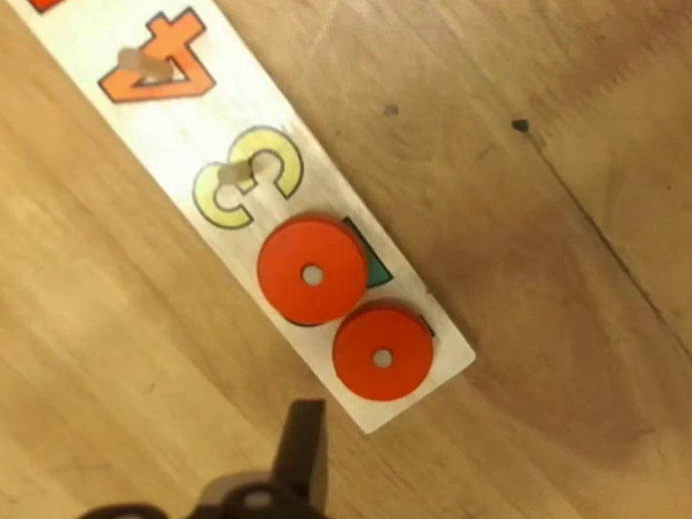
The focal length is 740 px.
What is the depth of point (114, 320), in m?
0.279
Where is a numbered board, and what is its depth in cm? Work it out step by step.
Position in the image: (190, 101)
Edges: (173, 202), (290, 105)
Apparent size = √((290 - 173)² + (202 - 105)²) = 152 px
Physical size ≈ 5.4 cm
Depth = focal length × physical size / apparent size = 740 × 5.4 / 152 = 26.3 cm
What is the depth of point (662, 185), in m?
0.272
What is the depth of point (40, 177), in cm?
26.3
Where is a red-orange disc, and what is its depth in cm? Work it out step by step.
Position in the image: (381, 352)
Edges: (332, 353), (433, 353)
Apparent size = 433 - 332 = 101 px
Physical size ≈ 3.6 cm
Depth = focal length × physical size / apparent size = 740 × 3.6 / 101 = 26.4 cm
